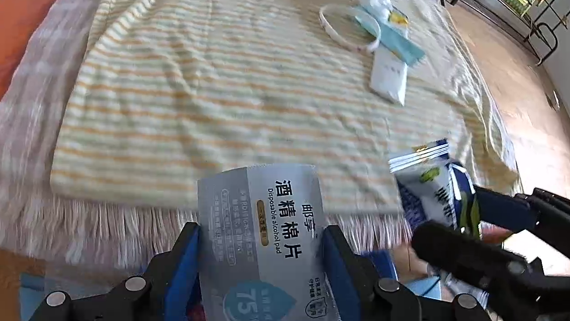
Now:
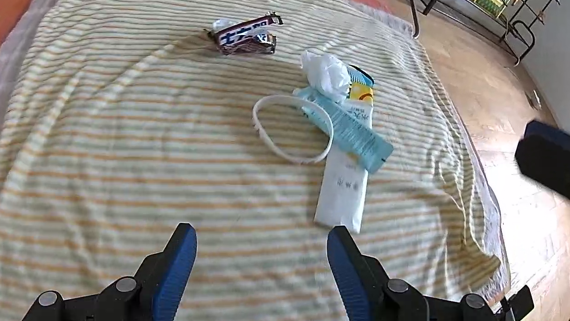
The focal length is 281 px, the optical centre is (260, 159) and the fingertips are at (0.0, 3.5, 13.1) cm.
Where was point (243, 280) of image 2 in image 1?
[318, 116]
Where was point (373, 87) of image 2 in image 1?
[407, 22]
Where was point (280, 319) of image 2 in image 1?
[346, 155]
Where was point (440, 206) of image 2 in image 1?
[464, 115]
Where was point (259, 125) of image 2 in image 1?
[325, 20]
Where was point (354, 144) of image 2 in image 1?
[396, 46]
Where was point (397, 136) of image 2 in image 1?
[427, 59]
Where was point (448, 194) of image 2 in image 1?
[471, 108]
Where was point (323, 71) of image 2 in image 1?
out of view
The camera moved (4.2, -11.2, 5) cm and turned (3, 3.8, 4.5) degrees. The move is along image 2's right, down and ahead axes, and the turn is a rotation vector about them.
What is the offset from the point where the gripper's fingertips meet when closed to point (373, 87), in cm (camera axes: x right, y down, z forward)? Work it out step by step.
Same point in image 1: (407, 22)
Lens distortion: too large to triangulate
Depth ~ 31.5 cm
Right of the camera ~ 13.8 cm
Down from the camera ~ -8.7 cm
From the fingertips = (right, down, depth) - fingertips = (13.8, -8.7, 31.5) - (0.0, 3.5, 13.1) = (13.8, -12.2, 18.4) cm
Would closing now pinch that exact spot? no
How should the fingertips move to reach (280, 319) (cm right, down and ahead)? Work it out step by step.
Same point in image 1: (346, 155)
Lens distortion: too large to triangulate
Depth ~ 17.7 cm
Right of the camera ~ 1.4 cm
Down from the camera ~ 11.5 cm
From the fingertips = (right, down, depth) - fingertips = (1.4, 11.5, 17.7) - (0.0, 3.5, 13.1) = (1.4, 8.0, 4.6) cm
Would closing now pinch that exact spot? no
